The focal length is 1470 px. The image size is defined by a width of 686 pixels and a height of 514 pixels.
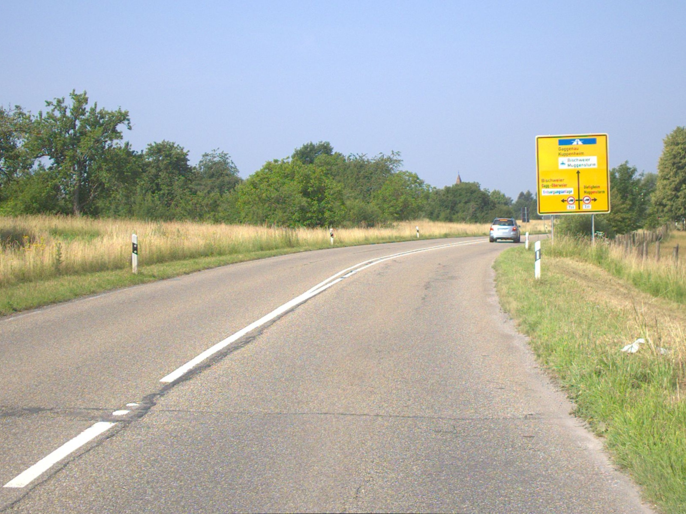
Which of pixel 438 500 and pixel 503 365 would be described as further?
pixel 503 365

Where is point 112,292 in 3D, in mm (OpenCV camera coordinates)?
(-4591, 696, 29271)

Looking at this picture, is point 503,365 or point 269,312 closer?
point 503,365

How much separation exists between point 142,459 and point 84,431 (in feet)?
4.40

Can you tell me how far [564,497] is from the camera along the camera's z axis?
851 cm

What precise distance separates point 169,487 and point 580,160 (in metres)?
56.4

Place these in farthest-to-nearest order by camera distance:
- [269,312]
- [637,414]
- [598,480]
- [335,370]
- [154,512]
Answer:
1. [269,312]
2. [335,370]
3. [637,414]
4. [598,480]
5. [154,512]

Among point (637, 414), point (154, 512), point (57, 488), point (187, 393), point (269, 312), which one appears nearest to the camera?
point (154, 512)

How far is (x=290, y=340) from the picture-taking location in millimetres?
19112

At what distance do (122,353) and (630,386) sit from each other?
678 centimetres

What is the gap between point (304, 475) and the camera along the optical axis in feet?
29.8

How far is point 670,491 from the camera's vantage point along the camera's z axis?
8.23 m

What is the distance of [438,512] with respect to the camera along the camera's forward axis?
8.08 meters

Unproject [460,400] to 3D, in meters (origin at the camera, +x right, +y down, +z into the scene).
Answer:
(1.06, 1.29, 13.29)

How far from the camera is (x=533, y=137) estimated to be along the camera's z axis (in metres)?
63.8

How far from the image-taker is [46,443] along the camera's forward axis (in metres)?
10.1

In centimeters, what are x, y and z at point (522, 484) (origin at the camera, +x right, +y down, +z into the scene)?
(110, 139, 905)

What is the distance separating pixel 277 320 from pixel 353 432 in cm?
1184

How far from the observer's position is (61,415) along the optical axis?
1164cm

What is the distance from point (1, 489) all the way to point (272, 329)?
12.6 meters

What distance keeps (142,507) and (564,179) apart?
5694cm

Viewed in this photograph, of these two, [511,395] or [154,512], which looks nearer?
[154,512]

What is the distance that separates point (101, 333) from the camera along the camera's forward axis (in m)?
19.5
